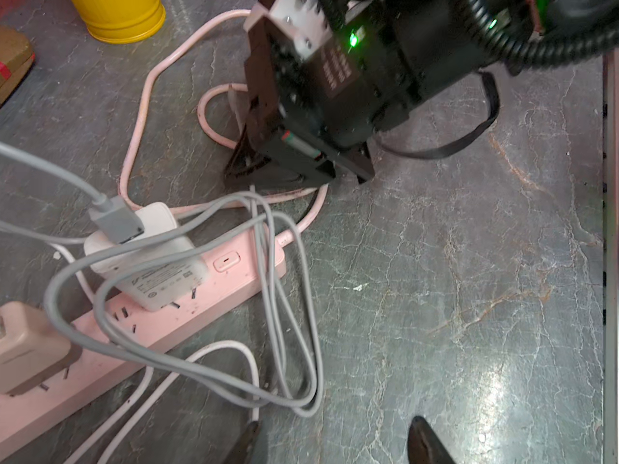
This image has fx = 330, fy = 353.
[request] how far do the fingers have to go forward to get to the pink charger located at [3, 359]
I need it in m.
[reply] 0.063 m
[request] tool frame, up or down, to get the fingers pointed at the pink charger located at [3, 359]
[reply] down
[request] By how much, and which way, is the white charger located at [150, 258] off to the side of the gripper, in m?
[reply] left by 0.103 m
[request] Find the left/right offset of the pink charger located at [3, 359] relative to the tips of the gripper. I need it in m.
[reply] left by 0.171 m
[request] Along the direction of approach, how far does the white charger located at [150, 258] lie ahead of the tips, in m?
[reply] 0.096 m
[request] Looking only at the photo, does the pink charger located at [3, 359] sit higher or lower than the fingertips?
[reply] higher
